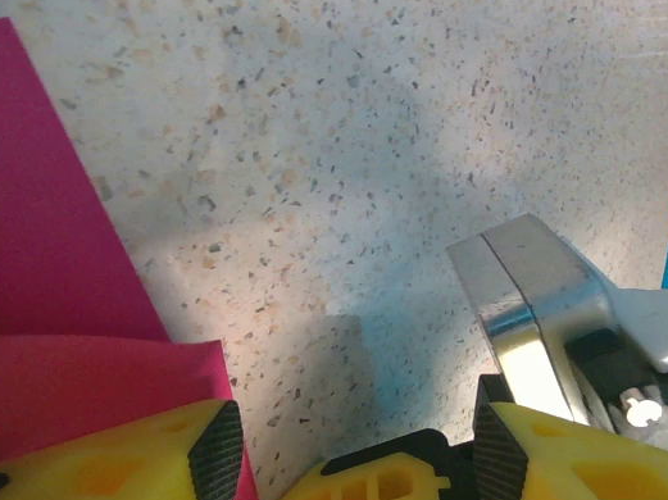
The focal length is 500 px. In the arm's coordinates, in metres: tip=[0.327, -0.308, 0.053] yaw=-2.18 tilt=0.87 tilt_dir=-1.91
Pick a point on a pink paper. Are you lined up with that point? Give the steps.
Pink paper: pixel (36, 262)
Going straight down, the gripper lands at: (227, 352)
Offset right in the image ~ -0.037 m
Offset up in the image ~ 0.032 m
Image right, in the arm's axes = (cos(yaw), sin(yaw)) = (cos(-2.18), sin(-2.18)) = (-0.572, -0.820)
Image up, in the arm's axes = (-sin(yaw), cos(yaw)) = (0.820, -0.572)
Move = offset right * image right + offset up * image up = -0.037 * (-0.572, -0.820) + 0.032 * (0.820, -0.572) = (0.047, 0.012) m
Target = tip + move = (0.327, -0.308) + (0.047, 0.012) = (0.374, -0.296) m
Length of the move = sqrt(0.047**2 + 0.012**2) = 0.049 m
Lined up (within 0.02 m)? 0.049 >= 0.02, so no
